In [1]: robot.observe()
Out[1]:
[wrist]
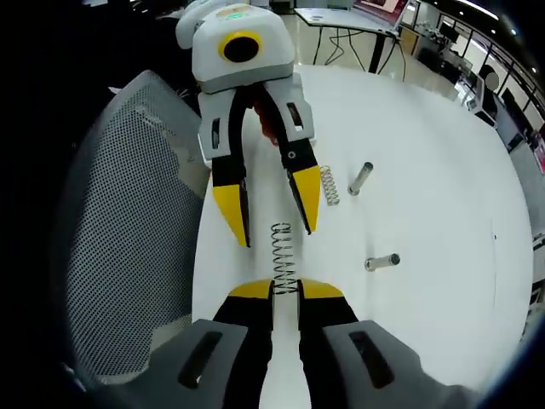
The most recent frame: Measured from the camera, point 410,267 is 179 millimeters away.
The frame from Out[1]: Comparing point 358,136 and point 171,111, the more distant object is point 358,136.
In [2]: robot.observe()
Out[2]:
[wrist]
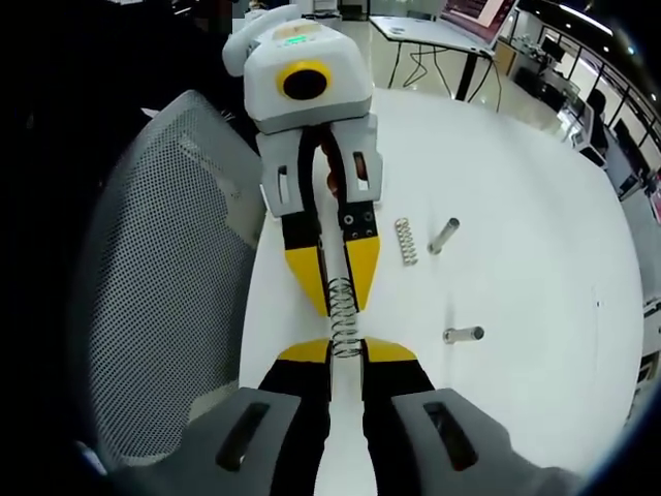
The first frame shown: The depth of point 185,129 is 236 millimeters.
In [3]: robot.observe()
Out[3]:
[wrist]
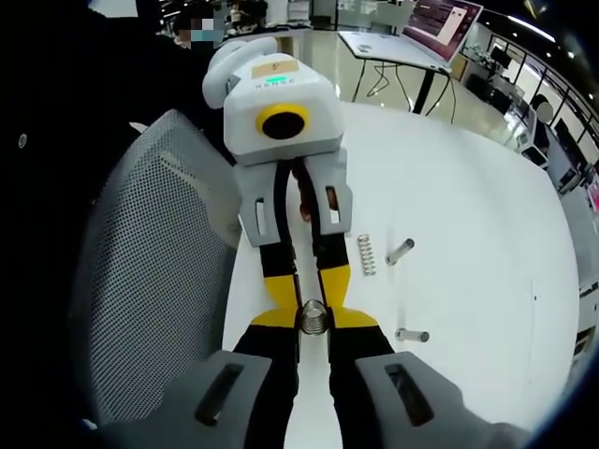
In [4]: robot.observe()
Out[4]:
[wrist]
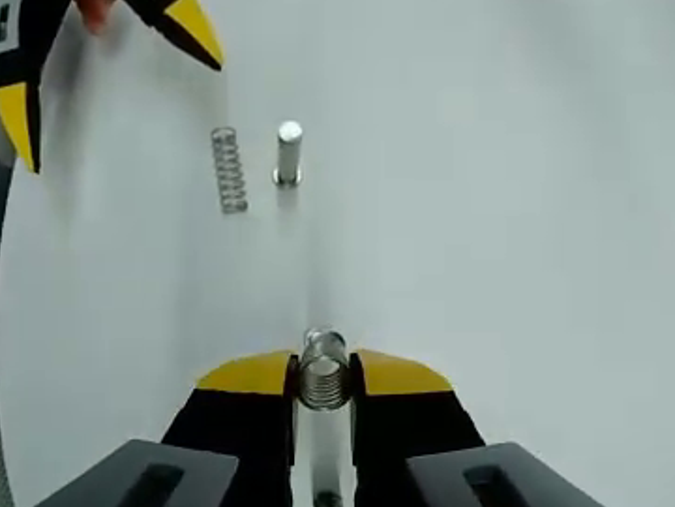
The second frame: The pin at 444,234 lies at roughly 197 millimeters from the camera.
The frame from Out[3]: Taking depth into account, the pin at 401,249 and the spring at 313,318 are 136 millimeters apart.
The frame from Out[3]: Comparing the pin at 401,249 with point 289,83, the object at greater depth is the pin at 401,249.
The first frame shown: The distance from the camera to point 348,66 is 702 millimeters.
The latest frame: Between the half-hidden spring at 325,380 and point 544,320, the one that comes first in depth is the half-hidden spring at 325,380.
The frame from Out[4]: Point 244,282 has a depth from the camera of 222 millimeters.
